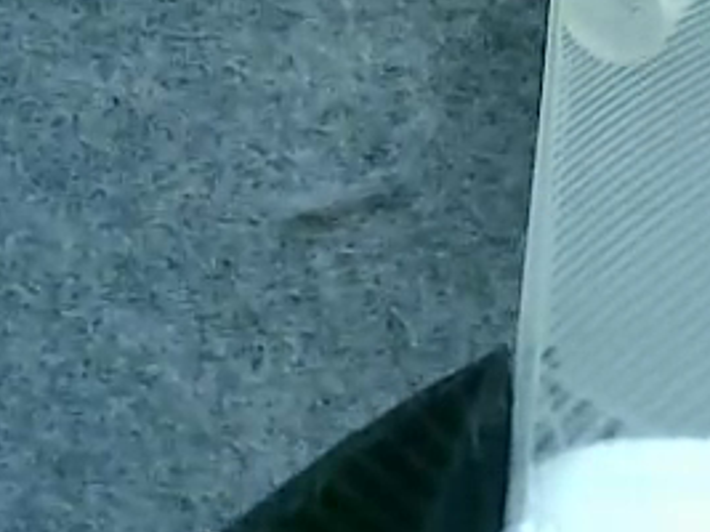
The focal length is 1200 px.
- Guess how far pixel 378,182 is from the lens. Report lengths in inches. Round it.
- 11 inches from the camera.
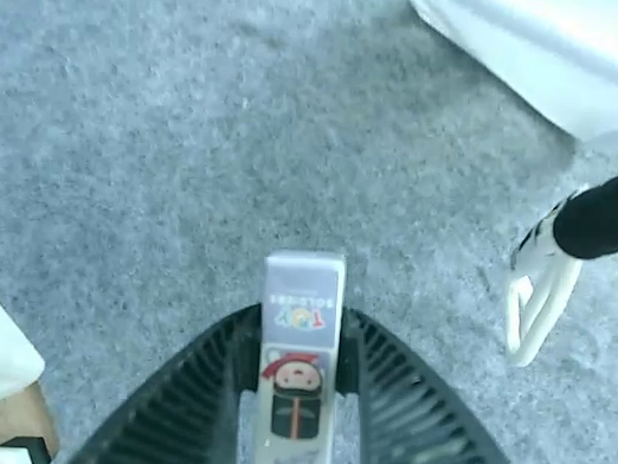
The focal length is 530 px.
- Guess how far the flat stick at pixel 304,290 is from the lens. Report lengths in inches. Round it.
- 4 inches from the camera.
